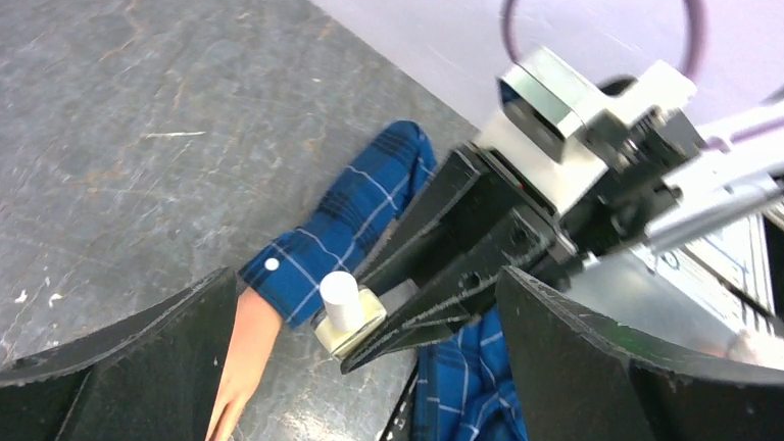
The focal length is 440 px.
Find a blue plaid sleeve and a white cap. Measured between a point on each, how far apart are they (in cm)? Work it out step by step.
Blue plaid sleeve: pixel (329, 244), depth ≈ 48.0 cm
White cap: pixel (338, 288), depth ≈ 19.0 cm
Gap in the image plane ≈ 3.3 cm
Depth gap = 48.0 − 19.0 = 29.0 cm
Straight-line distance = √(gap in the image plane² + depth gap²) = √(3.3² + 29.0²) = 29.2 cm
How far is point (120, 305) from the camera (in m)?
0.414
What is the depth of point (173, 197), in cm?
48.5
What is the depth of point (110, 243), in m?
0.436
